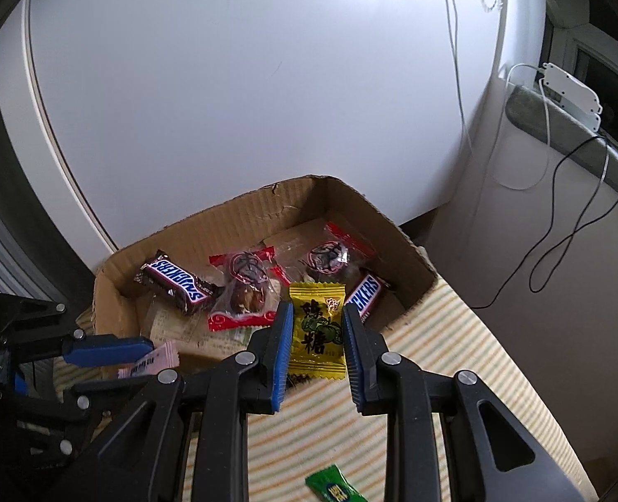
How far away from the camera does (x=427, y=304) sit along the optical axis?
22.4 cm

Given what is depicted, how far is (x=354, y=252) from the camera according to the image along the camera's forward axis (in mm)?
231

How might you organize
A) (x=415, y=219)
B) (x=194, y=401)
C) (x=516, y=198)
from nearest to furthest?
(x=194, y=401)
(x=516, y=198)
(x=415, y=219)

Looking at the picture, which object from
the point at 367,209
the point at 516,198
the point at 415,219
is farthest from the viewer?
the point at 415,219

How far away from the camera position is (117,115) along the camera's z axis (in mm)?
138

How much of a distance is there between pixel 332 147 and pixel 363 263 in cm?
14.0

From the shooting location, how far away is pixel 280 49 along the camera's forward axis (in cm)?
16.8

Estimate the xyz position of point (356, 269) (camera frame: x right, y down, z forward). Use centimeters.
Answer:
(4.3, 1.7, 22.8)

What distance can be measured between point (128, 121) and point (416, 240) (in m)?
0.668

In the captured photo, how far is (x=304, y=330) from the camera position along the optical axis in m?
0.115

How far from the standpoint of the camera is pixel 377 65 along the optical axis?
0.218 meters

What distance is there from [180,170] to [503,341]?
0.719 m

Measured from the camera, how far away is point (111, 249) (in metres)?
0.209

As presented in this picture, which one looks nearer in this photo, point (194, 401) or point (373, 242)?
point (194, 401)

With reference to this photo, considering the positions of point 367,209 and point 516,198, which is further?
point 516,198

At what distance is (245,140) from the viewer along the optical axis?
0.723 feet

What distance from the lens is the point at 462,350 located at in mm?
190

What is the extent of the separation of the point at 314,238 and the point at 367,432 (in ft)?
0.648

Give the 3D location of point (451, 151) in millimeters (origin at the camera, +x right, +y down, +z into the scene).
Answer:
(265, -185, 396)

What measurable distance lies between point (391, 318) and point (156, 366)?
0.619 ft

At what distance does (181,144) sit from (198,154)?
2.0 centimetres

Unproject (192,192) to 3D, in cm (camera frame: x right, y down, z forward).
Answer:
(-11.5, -5.7, 22.9)

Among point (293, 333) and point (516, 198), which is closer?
point (293, 333)
